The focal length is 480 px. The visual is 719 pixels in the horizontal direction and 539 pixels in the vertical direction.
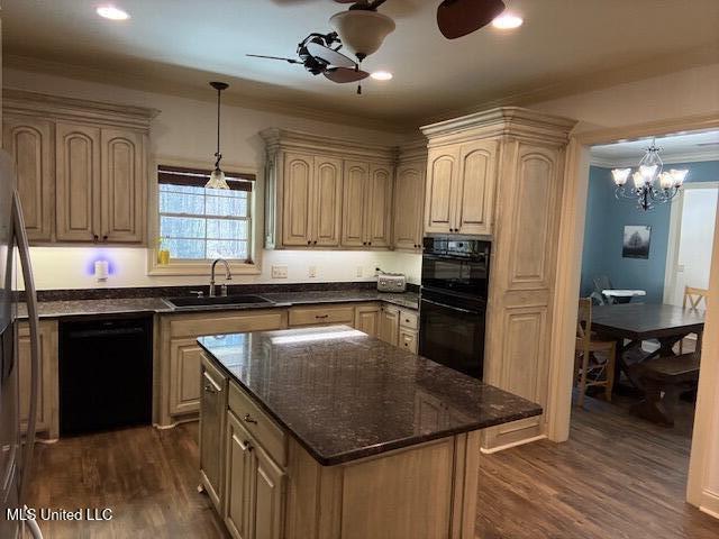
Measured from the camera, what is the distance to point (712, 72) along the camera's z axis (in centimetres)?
275

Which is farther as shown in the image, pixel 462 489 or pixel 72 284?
pixel 72 284

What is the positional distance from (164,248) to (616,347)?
4.27 m

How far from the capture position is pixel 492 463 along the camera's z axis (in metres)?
3.31

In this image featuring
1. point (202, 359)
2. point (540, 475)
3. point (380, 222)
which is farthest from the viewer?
point (380, 222)

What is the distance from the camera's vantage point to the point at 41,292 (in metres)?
3.61

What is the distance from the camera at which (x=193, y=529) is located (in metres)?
2.44

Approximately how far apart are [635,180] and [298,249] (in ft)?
11.7

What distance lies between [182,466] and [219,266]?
5.86 feet

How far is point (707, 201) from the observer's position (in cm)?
625

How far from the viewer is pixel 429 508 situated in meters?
1.74

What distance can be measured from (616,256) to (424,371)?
239 inches

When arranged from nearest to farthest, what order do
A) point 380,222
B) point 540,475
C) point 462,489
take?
1. point 462,489
2. point 540,475
3. point 380,222

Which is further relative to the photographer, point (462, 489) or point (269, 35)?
point (269, 35)

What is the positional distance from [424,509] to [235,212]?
3312mm

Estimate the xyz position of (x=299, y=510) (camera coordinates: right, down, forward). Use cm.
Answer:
(-20, 82, 163)

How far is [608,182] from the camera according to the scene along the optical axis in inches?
282

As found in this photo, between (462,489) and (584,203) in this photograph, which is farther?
(584,203)

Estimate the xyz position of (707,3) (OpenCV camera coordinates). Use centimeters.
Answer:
(158, -121, 220)

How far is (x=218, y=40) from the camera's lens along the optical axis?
2.89 m

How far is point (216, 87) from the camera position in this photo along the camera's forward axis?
3812mm

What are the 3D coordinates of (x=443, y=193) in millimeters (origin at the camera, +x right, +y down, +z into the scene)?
(647, -587, 3734)

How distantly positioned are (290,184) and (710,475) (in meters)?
3.58
